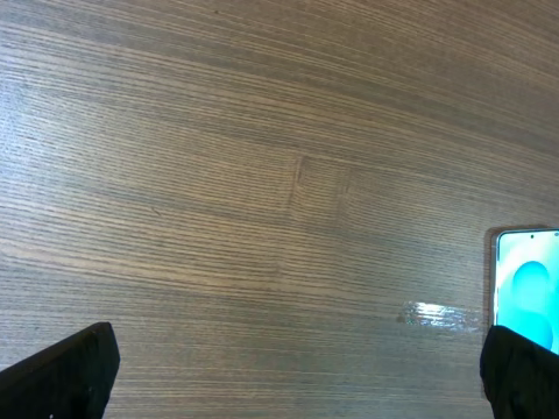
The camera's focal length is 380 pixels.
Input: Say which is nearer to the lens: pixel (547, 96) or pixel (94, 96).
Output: Pixel (94, 96)
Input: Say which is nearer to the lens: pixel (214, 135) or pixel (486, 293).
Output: Pixel (214, 135)
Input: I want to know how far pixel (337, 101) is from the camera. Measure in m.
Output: 0.26 metres
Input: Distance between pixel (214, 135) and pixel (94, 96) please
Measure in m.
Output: 0.07 metres
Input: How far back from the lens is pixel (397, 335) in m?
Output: 0.28 metres
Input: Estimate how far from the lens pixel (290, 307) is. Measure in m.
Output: 0.26 metres
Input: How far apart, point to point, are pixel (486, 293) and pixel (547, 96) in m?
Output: 0.17 metres
